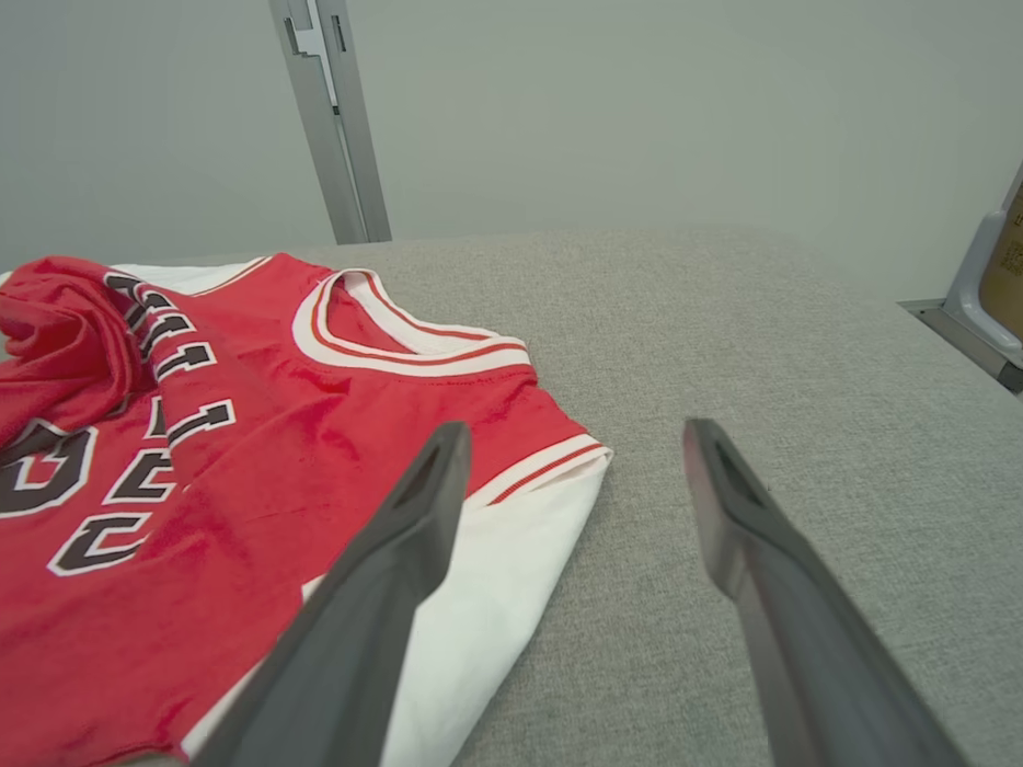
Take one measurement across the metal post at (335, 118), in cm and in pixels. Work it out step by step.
Actual span ≈ 7.0 cm
Edge pixels: (302, 125), (366, 112)
Apparent span = √((366 - 302)² + (125 - 112)²) = 65 px
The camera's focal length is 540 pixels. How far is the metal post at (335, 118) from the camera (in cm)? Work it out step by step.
Distance = focal length · actual span / apparent span = 540 · 7.0 / 65 = 58.2 cm
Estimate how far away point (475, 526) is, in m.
0.184
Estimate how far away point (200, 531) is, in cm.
17.5
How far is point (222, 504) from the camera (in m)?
0.176
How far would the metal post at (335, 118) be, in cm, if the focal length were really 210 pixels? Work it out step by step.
Distance = focal length · actual span / apparent span = 210 · 7.0 / 65 = 22.6 cm
